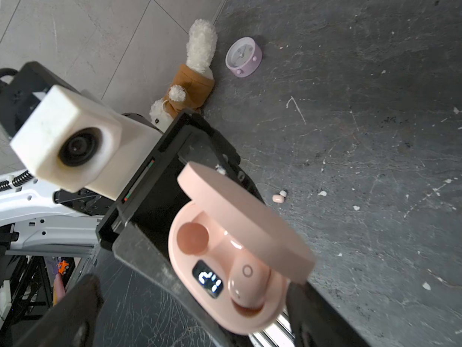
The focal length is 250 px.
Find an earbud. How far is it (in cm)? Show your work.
Location: (251, 271)
Edge pixels: (228, 275), (267, 283)
Span in the image = √((267 - 228)² + (283 - 275)²) = 40 px
Actual span ≈ 1.5 cm
Distance = focal length × actual span / span in the image = 250 × 1.5 / 40 = 9.4 cm
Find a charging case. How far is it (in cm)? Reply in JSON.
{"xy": [240, 222], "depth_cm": 8.1}
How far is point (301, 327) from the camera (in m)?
0.083
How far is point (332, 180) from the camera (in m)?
0.427
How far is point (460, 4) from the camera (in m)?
0.386
